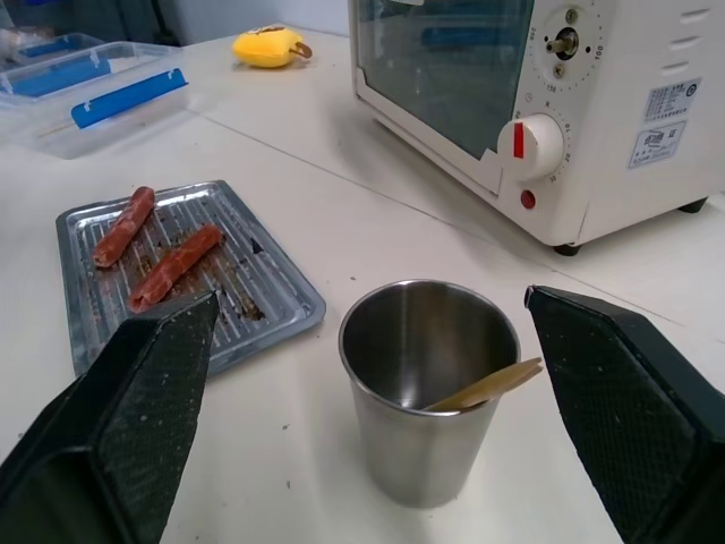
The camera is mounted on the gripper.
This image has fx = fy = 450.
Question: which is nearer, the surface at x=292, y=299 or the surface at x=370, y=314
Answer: surface at x=370, y=314

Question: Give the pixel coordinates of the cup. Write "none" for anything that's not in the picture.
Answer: x=428, y=385

